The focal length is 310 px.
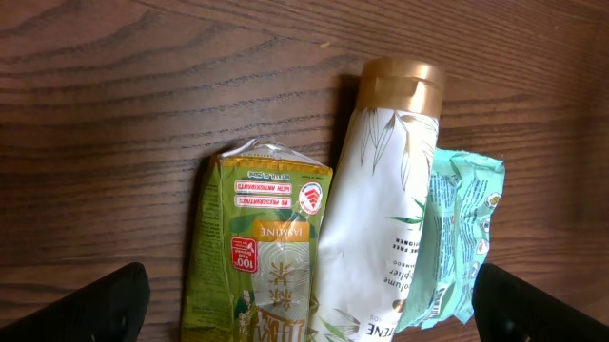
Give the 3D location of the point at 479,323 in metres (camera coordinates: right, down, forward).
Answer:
(0.048, 0.042, 0.085)

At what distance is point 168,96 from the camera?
155 mm

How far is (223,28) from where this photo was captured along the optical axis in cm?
16.6

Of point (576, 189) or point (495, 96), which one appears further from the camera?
point (576, 189)

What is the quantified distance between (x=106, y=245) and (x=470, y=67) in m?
0.28

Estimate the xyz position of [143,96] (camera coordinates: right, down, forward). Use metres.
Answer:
(-0.080, -0.037, 0.151)

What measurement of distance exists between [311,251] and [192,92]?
10.1cm

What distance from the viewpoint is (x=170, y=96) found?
6.14 inches

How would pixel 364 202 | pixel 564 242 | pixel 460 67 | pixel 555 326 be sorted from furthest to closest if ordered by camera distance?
pixel 564 242 > pixel 460 67 > pixel 364 202 > pixel 555 326

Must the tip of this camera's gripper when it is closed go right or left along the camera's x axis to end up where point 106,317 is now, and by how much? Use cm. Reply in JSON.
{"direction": "left", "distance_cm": 4.9}

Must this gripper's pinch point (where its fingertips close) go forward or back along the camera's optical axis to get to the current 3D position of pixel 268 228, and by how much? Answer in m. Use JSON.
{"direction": "forward", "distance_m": 0.037}

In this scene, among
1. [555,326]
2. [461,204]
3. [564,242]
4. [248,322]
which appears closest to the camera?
[555,326]

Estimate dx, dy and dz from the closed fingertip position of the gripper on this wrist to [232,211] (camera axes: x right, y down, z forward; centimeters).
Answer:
(-3.0, -1.7, 3.6)

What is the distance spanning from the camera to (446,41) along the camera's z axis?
0.23 metres

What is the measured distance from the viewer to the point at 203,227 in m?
0.14

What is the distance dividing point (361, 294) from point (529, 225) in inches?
8.63

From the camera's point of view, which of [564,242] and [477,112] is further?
[564,242]

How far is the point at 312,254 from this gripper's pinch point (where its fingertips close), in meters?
0.04

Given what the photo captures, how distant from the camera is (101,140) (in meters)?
0.14

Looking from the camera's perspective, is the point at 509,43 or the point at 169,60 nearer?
the point at 169,60

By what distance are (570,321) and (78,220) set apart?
0.584ft

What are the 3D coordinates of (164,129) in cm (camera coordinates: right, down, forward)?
(-7.2, -2.1, 15.5)

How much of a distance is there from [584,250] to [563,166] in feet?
0.33

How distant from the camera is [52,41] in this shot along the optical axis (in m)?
0.14

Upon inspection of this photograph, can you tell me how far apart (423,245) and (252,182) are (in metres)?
0.12

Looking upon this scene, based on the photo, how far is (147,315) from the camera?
0.15m

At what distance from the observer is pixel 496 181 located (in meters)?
0.21
